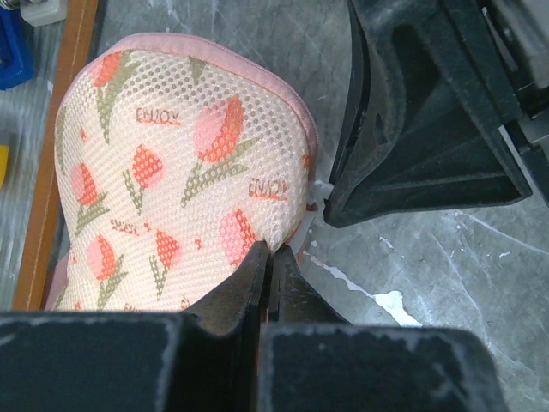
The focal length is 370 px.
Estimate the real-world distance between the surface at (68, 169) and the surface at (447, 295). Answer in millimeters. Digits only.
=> 235
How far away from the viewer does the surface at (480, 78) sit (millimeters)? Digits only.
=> 73
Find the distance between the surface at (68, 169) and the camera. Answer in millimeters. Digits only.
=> 191
